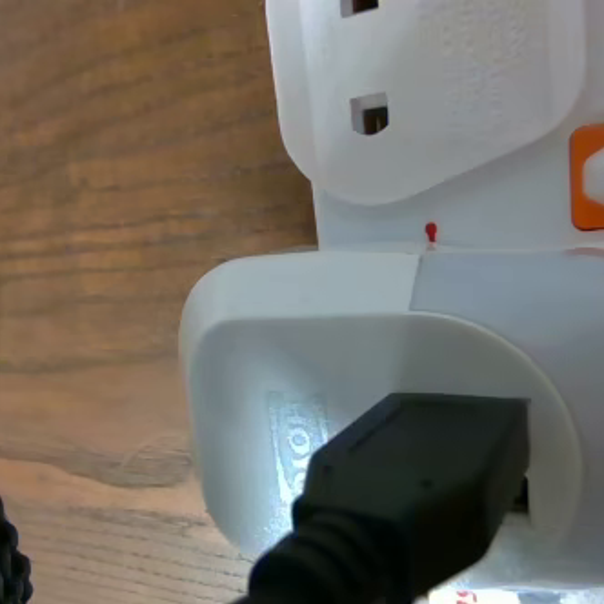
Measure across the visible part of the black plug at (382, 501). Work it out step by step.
Physical size ≈ 1.6 cm
Opposite edges: (310, 462), (483, 555)
Size in the image = √((483 − 310)² + (555 − 462)²) = 196 px
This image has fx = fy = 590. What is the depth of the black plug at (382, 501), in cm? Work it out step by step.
Depth = focal length × physical size ÷ size in the image = 590 × 1.6 ÷ 196 = 4.8 cm
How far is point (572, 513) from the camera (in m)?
0.067
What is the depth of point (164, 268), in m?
0.153
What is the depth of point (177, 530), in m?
0.173
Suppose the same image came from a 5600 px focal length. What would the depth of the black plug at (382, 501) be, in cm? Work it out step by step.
Depth = focal length × physical size ÷ size in the image = 5600 × 1.6 ÷ 196 = 45.7 cm
